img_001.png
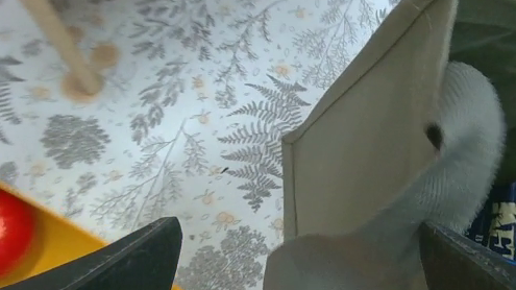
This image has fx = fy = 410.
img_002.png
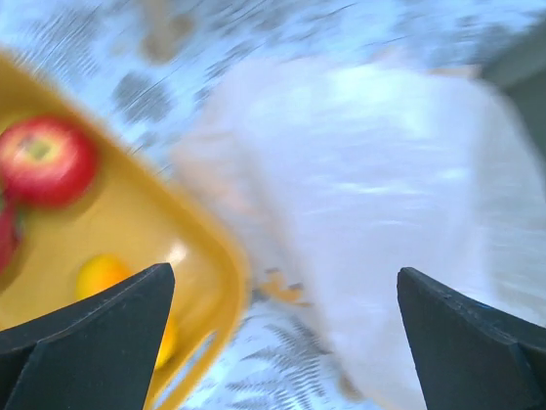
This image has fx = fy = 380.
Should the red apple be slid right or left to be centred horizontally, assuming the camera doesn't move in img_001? right
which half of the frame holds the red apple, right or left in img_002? left
